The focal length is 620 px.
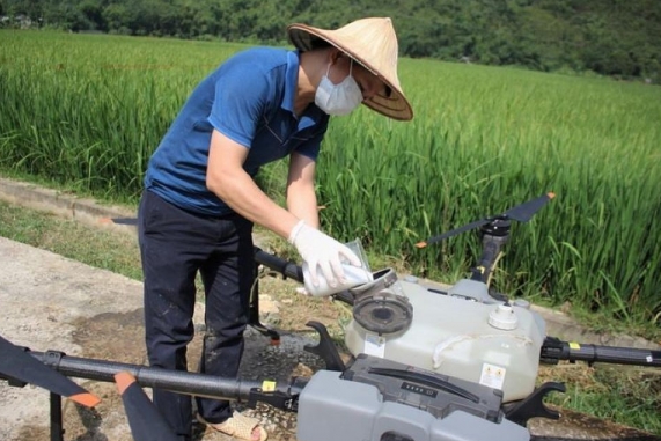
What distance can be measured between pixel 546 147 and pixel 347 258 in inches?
113

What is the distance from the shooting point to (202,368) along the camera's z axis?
217 centimetres

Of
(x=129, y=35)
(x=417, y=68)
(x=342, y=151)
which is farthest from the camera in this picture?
(x=129, y=35)

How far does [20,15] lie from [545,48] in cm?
2746

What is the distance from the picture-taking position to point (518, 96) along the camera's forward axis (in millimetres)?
9220

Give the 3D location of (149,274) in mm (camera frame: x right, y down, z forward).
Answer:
(-552, 166, 1900)

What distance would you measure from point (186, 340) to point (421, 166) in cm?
207

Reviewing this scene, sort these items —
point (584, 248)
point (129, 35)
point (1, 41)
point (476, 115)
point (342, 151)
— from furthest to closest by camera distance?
point (129, 35), point (1, 41), point (476, 115), point (342, 151), point (584, 248)

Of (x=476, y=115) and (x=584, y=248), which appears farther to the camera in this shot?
(x=476, y=115)

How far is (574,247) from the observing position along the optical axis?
3321 mm

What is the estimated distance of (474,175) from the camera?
11.6ft

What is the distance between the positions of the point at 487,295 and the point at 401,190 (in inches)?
73.9

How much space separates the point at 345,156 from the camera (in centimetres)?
396

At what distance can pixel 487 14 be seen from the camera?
132ft

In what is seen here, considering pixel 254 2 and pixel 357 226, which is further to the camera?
pixel 254 2

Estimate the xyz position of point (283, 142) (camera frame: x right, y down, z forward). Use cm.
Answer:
(-14, -23, 185)

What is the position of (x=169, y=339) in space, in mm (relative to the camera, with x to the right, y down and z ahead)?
(-496, 368, 1917)

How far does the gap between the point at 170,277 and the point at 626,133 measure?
521cm

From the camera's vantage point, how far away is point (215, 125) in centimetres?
158

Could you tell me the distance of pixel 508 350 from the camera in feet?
4.64

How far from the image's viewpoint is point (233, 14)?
119ft

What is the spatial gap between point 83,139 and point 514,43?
35.7 m
